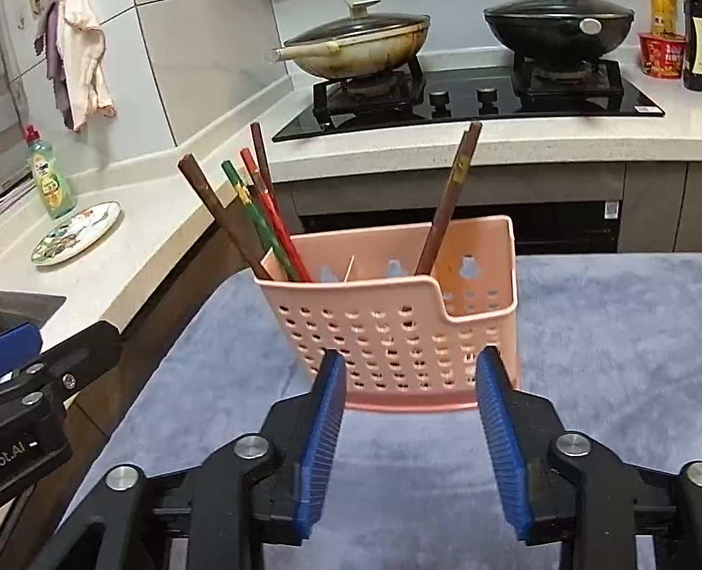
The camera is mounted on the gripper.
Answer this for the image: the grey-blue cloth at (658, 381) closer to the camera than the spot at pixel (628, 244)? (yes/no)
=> Yes
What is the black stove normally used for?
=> Cooking food
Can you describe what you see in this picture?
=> A pink perforated holder with several chopsticks in it stands on a grey-blue cloth in a kitchen, in front of your open gripper.
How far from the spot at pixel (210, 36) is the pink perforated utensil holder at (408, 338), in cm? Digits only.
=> 88.5
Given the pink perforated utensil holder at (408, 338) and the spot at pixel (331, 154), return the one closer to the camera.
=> pink perforated utensil holder at (408, 338)
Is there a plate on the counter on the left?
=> Yes, there is a plate on the counter on the left.
